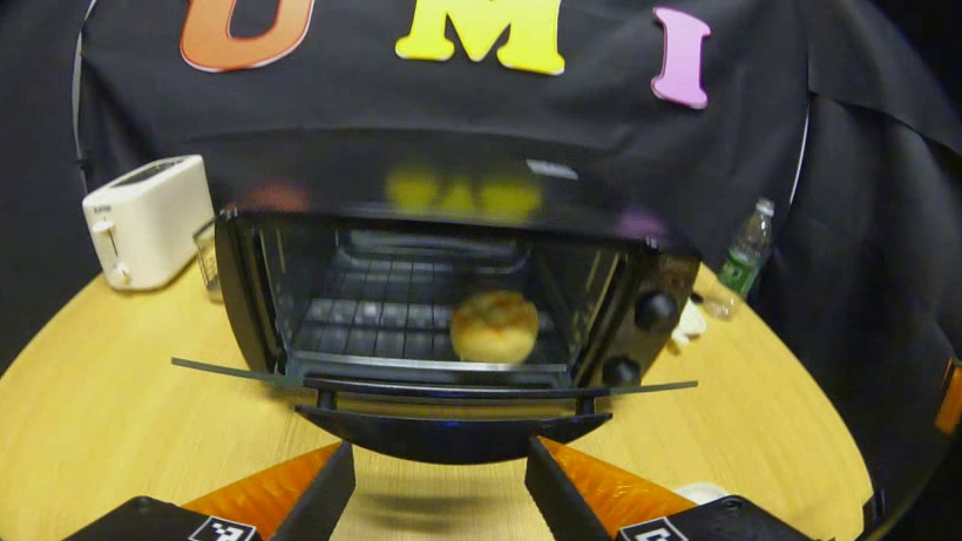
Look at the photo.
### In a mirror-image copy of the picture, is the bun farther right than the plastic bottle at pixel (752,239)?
yes

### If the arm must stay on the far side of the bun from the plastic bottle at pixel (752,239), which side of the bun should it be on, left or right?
left

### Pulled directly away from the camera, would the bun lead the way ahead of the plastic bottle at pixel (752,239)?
no

